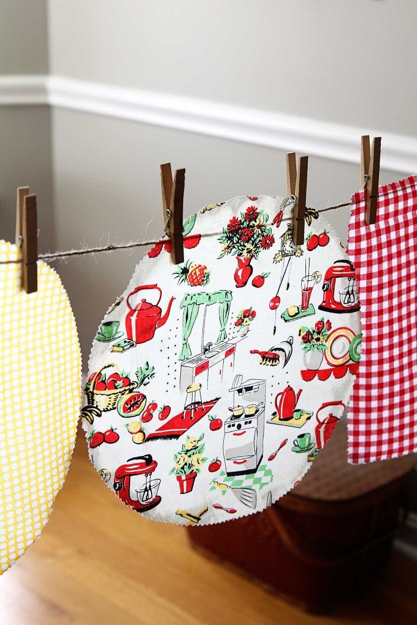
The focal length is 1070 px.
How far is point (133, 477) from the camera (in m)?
0.895
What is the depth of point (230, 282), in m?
0.900
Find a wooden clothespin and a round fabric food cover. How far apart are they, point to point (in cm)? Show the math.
Wooden clothespin: pixel (173, 209), depth ~ 84.3 cm
Round fabric food cover: pixel (224, 366), depth ~ 92.1 cm
Difference in the image plane ~ 13.4 cm
Depth difference = 92.1 - 84.3 = 7.8 cm
Total distance = sqrt(difference in the image plane**2 + depth difference**2) = sqrt(13.4**2 + 7.8**2) = 15.5 cm
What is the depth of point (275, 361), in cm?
95.4
